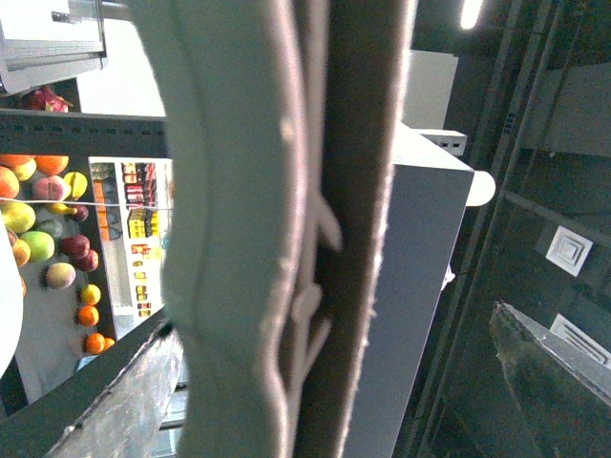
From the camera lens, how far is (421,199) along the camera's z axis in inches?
11.31

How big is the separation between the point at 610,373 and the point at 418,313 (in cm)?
26.9

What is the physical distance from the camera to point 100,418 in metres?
0.065

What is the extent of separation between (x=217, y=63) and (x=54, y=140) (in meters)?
0.661

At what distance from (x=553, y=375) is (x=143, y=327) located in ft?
0.279

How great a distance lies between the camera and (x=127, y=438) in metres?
0.075

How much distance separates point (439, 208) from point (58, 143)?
0.582 meters

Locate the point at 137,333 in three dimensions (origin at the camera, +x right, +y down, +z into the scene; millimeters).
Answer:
(-35, 21, 79)

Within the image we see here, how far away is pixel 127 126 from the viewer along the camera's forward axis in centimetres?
59.4

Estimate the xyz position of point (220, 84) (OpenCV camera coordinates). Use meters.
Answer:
(-0.011, -0.020, 0.051)

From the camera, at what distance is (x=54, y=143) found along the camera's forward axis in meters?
0.586

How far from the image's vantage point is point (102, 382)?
0.222ft

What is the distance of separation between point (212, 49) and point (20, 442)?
0.210ft

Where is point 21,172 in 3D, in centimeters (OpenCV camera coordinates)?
(-67.9, -14.4, 90.3)

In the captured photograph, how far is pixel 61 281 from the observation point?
45.74 inches

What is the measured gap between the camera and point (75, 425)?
0.197 feet

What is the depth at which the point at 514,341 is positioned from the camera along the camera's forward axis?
0.088 metres
